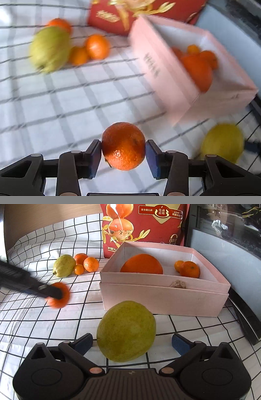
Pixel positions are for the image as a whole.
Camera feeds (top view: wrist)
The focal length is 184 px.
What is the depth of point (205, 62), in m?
0.26
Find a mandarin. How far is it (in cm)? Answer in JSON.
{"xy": [123, 146], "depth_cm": 12.9}
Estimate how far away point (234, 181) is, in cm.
6.3
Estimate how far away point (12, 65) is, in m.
0.23
